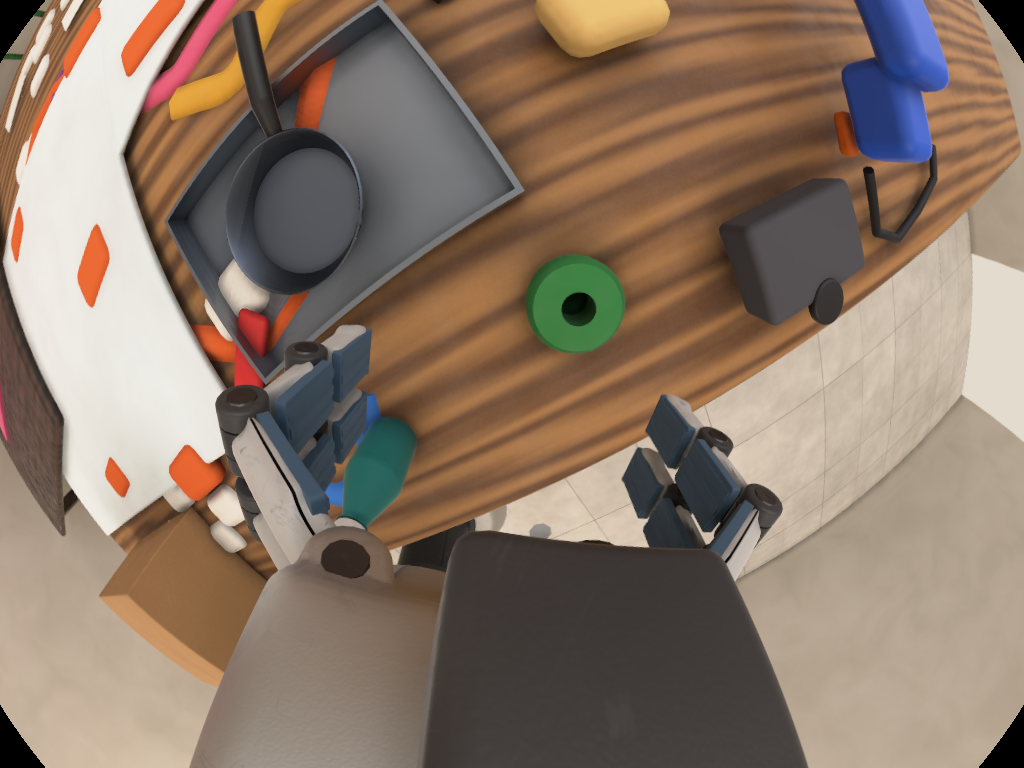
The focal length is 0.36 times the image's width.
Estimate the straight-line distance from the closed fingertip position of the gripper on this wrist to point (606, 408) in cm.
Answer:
23.0

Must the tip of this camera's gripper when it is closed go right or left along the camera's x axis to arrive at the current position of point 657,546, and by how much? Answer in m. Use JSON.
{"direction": "right", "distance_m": 0.056}

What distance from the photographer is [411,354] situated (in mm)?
333

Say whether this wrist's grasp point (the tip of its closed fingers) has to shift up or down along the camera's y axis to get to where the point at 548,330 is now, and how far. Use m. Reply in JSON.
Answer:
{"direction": "up", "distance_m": 0.054}

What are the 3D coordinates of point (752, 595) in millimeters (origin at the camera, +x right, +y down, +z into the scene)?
(1474, 1296, 1626)

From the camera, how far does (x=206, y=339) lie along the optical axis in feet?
1.028

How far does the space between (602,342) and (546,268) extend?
0.247 feet

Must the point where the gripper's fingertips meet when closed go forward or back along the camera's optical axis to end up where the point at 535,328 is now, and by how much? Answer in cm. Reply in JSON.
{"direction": "forward", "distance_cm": 14.0}

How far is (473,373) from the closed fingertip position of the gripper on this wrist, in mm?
197

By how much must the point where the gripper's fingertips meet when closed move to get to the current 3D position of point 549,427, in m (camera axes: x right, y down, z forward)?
(0.039, 0.032, 0.218)

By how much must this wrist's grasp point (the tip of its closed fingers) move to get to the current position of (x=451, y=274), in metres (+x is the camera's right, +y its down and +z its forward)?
(-0.051, -0.106, 0.152)

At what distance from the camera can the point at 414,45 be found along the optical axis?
0.185m

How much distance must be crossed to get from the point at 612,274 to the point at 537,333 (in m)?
0.077

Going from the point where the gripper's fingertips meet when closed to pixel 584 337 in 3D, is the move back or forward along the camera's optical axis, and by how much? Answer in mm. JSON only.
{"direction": "forward", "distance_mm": 138}

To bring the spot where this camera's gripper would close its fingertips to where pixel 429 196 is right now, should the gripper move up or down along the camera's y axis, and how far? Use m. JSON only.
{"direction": "up", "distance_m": 0.166}

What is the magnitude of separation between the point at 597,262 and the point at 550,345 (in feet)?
0.254

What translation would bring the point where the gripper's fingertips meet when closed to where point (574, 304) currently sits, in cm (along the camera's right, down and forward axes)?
(5.6, -8.1, 16.2)

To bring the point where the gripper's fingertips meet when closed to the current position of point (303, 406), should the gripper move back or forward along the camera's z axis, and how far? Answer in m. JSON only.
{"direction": "back", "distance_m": 0.063}

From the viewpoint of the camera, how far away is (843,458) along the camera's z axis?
138.7cm

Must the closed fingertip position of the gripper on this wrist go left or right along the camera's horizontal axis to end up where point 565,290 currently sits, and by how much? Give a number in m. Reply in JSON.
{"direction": "right", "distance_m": 0.042}
